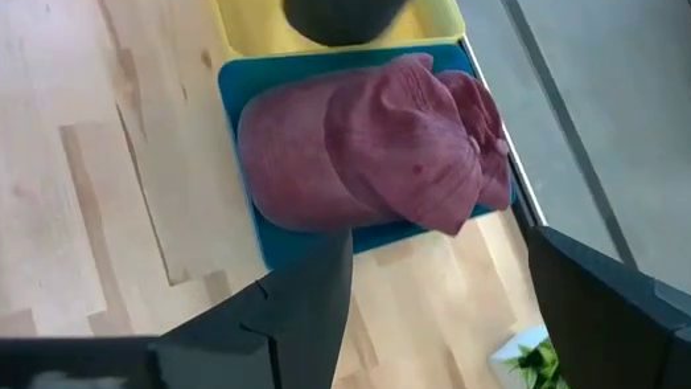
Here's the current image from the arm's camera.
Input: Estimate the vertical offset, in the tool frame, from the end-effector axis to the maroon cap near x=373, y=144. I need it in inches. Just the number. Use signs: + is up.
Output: -1.8
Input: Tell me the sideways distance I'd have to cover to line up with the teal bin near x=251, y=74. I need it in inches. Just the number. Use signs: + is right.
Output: -6.1
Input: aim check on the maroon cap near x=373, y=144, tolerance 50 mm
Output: No.
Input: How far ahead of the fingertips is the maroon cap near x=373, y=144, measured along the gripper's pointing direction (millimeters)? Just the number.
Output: 255
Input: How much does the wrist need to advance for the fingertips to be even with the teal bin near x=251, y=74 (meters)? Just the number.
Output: 0.304
